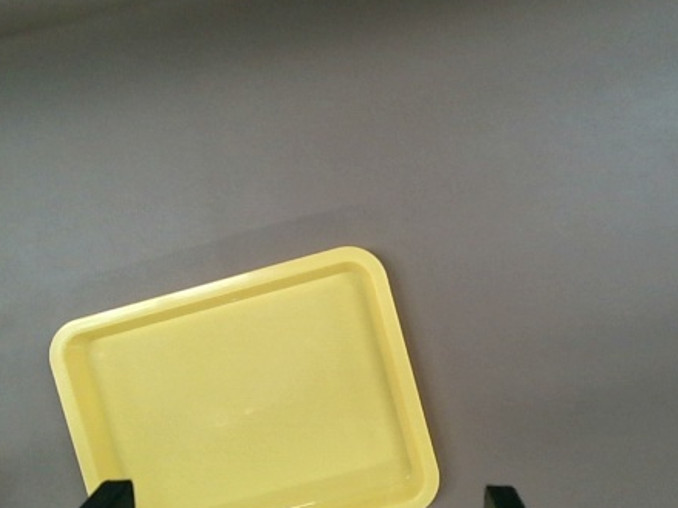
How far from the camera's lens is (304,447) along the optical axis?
58.9cm

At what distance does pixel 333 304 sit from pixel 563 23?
1.161 ft

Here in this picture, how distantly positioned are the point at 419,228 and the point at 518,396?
0.193 meters

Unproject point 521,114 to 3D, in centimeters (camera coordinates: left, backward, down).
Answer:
(-17.9, -58.3, -13.6)

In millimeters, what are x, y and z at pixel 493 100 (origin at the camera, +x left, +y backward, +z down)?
(-151, -585, -149)

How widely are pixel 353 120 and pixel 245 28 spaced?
140mm

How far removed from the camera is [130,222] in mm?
602

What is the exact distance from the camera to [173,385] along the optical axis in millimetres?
596

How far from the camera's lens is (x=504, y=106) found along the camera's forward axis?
0.584m

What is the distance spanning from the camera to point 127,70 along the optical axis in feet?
1.982

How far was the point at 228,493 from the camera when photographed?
59.2 centimetres

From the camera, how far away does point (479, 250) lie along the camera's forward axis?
22.96 inches

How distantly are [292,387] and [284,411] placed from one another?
0.086 feet

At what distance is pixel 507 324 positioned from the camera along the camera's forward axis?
0.581 meters

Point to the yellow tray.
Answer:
[404, 371]
